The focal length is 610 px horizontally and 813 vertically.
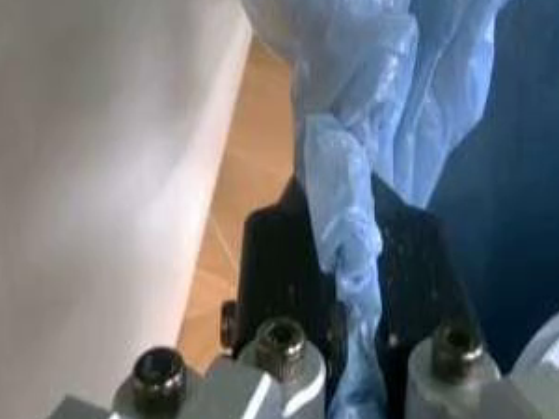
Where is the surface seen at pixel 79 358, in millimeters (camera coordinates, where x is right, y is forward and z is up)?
(-117, 356, -65)

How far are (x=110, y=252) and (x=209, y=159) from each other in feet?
0.236

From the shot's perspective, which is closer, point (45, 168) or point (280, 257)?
point (280, 257)

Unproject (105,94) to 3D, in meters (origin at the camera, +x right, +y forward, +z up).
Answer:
(-0.075, 0.262, 0.038)

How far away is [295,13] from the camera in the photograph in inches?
4.82

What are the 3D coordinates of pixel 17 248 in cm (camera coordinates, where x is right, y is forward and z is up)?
(-12.4, 28.7, -1.4)

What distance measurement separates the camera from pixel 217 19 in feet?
0.947

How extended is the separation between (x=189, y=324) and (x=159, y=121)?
0.920 ft

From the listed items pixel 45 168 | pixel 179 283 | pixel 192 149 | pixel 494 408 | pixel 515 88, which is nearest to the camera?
pixel 494 408

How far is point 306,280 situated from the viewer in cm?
11.0

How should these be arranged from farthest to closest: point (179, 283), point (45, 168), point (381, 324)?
1. point (179, 283)
2. point (45, 168)
3. point (381, 324)

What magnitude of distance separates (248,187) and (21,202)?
0.416m

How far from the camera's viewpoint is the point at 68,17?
232mm

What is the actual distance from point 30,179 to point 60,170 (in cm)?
1.3

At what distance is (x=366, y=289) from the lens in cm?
10.6

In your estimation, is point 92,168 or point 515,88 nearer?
point 515,88

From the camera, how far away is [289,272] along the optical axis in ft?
0.364

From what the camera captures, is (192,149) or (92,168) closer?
(92,168)

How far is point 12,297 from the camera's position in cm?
30.2

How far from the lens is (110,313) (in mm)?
350

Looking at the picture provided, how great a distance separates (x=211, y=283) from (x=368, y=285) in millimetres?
489

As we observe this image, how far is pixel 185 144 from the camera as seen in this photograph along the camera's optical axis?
320mm
